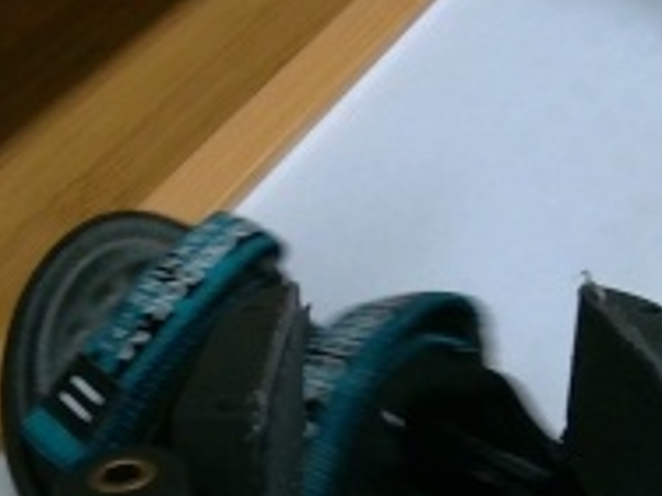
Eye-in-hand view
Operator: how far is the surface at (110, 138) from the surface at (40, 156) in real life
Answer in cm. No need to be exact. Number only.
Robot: 2
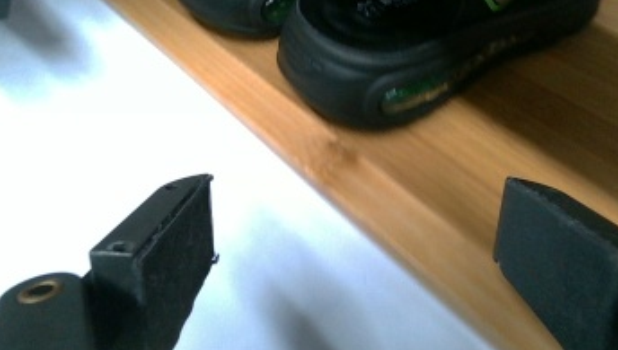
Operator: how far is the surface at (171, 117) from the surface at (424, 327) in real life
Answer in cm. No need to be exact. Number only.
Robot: 13
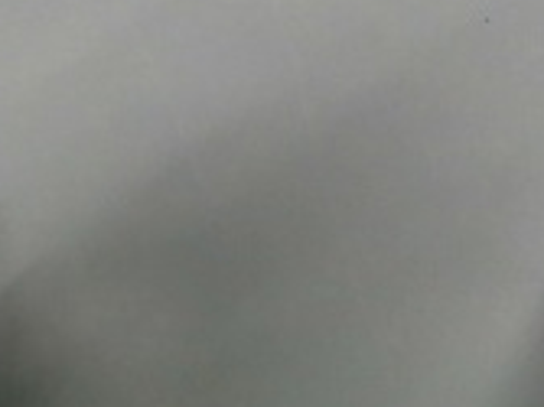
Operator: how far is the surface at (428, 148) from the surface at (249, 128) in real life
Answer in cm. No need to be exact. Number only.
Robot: 3
